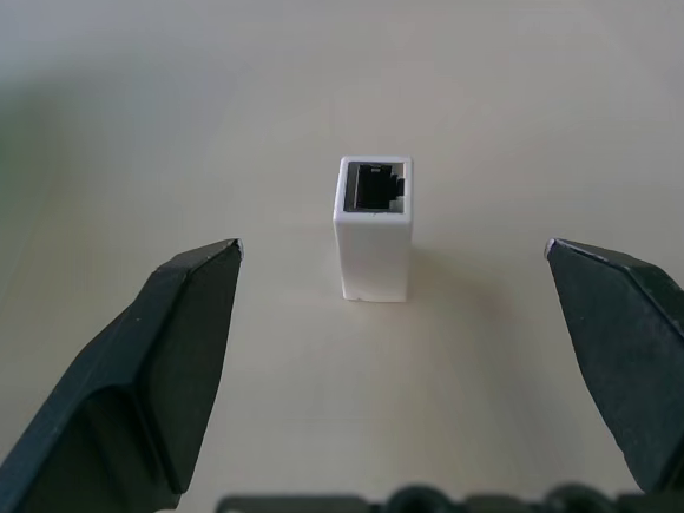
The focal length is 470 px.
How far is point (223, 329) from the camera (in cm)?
8.9
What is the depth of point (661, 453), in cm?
6.7
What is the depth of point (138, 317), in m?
0.066
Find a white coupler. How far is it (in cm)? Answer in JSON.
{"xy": [375, 228], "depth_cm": 11.5}
